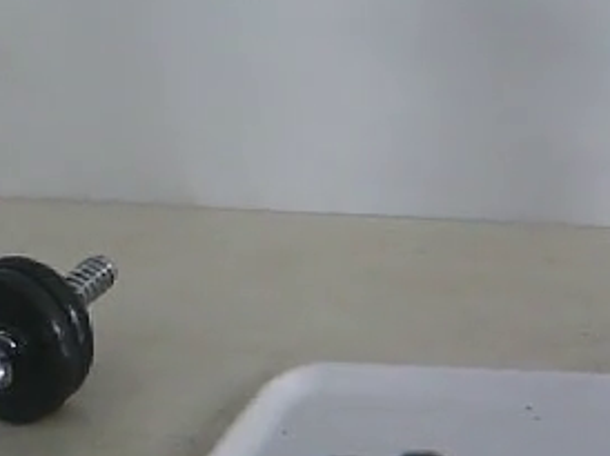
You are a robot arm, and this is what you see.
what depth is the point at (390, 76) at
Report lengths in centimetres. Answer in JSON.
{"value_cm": 76.6}
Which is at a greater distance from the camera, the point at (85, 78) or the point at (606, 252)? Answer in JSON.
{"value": "point at (85, 78)"}
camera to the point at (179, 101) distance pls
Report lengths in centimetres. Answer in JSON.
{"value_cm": 87.7}
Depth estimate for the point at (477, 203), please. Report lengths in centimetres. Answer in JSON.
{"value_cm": 77.9}
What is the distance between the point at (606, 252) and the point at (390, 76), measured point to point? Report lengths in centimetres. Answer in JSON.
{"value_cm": 19.2}
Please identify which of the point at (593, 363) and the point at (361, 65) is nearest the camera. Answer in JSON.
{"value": "point at (593, 363)"}
